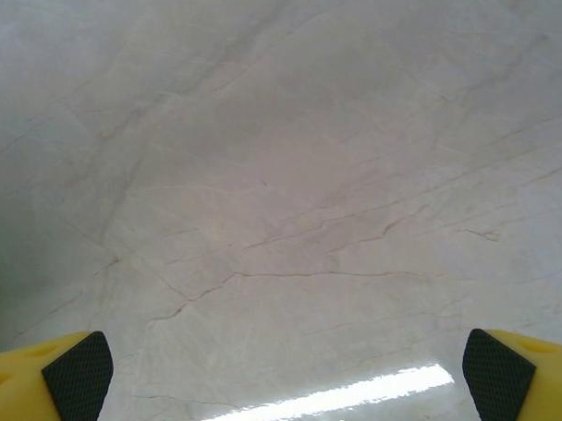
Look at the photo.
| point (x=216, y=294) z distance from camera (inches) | 8.8 |
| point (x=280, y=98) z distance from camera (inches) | 8.4 |
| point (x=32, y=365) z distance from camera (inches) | 2.9 |
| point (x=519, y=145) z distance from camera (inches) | 7.4 |
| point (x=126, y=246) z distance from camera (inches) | 9.4 |
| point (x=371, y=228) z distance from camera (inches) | 8.0 |
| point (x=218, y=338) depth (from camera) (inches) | 8.8 |
